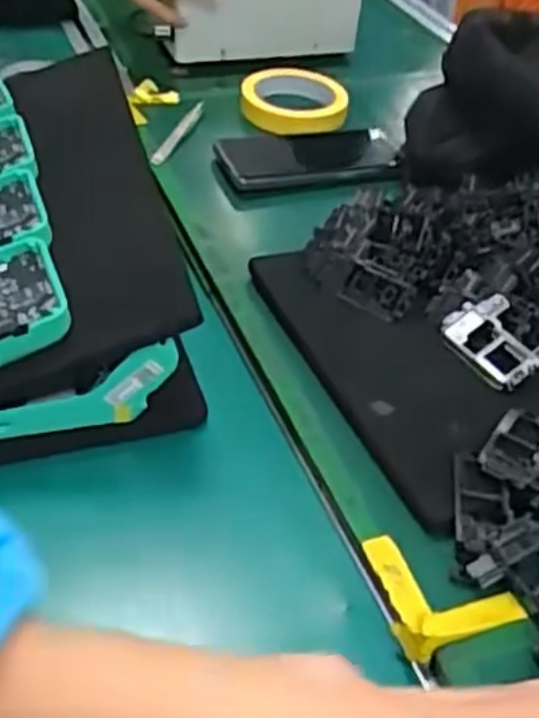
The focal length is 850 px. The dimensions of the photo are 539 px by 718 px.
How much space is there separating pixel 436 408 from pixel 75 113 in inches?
14.30

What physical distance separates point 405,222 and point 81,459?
285 mm

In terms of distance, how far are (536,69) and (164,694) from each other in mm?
633

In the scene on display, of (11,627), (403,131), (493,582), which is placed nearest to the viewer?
(11,627)

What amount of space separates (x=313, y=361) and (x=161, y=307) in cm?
12.7

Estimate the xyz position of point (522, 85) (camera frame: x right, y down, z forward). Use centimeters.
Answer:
(21.8, -23.6, 74.3)

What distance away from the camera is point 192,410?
53.6cm

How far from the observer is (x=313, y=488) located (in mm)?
502

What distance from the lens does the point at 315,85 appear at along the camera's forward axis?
0.855m

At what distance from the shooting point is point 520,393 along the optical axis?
53.8cm

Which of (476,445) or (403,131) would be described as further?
(403,131)

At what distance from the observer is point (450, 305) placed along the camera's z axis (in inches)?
23.11

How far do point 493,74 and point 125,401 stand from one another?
1.505ft

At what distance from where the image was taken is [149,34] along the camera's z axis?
921 mm

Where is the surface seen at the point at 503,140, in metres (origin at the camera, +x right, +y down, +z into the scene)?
(0.189, -0.177, 0.697)

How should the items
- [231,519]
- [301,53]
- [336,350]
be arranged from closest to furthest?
1. [231,519]
2. [336,350]
3. [301,53]

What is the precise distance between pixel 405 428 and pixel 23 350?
0.742 ft

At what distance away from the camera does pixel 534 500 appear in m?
0.471

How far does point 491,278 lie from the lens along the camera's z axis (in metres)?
0.594

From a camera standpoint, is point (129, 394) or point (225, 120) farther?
point (225, 120)

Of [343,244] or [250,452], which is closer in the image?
[250,452]

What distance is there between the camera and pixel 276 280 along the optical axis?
1.997 feet

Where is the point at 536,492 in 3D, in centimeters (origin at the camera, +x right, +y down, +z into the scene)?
(14.7, 7.4, 47.6)
